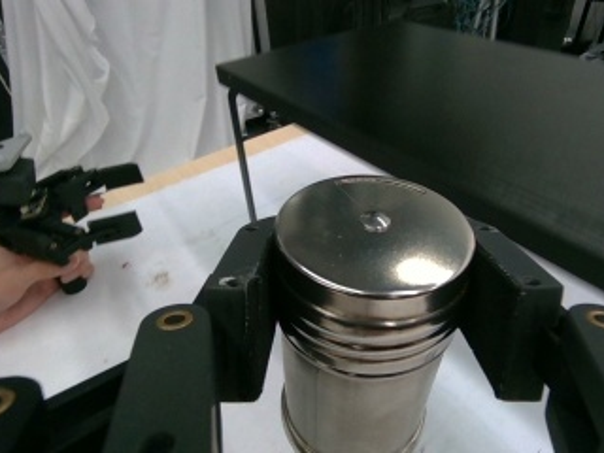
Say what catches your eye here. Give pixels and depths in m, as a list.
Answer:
- flat lid [374,229]: 0.079 m

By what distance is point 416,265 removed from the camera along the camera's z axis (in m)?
0.072

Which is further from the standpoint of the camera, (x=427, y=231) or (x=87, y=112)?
(x=87, y=112)

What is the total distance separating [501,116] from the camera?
0.217 m

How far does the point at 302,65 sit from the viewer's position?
306 millimetres

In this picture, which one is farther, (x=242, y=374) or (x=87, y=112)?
(x=87, y=112)

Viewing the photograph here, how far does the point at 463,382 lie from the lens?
12.82 inches

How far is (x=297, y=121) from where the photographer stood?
253mm

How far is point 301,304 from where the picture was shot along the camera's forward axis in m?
0.074

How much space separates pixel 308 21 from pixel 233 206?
1.658 meters

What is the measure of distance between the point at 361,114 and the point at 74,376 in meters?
0.331

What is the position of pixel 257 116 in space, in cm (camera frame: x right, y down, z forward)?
(-21.7, -55.2, 206.1)

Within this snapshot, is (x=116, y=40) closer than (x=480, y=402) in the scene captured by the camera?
No

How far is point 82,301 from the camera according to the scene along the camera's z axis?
436 mm

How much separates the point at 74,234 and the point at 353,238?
346 millimetres

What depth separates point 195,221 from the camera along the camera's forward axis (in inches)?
20.77

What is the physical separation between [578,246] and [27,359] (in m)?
0.441

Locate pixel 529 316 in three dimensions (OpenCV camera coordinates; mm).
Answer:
(39, 15, 68)
